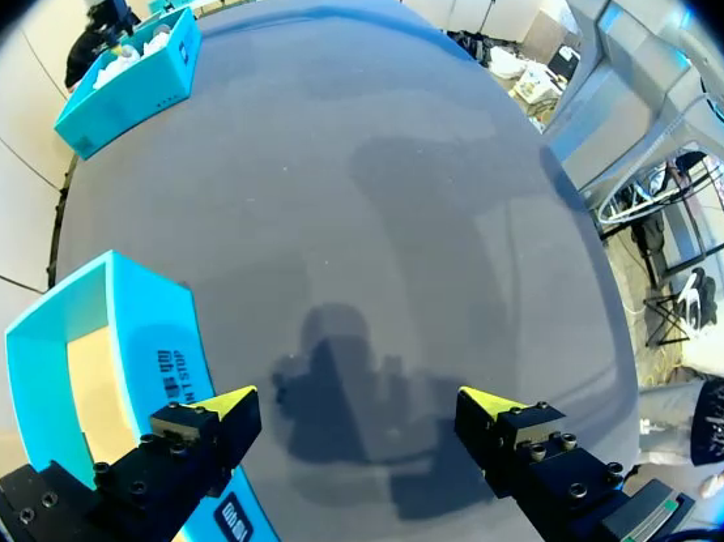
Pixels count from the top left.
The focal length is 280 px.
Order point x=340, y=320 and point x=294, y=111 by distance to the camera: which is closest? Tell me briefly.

Looking at point x=340, y=320 and point x=294, y=111, what sits nearer the lens is point x=340, y=320.

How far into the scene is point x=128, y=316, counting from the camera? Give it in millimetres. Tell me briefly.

From the lens, point x=128, y=316 is about 157 mm away.

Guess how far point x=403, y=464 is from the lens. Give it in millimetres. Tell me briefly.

Measured from the camera, point x=403, y=464 is 250 mm away.

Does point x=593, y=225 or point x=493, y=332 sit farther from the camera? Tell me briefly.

Checking point x=593, y=225 against point x=493, y=332, the farther from the camera turns out to be point x=593, y=225.

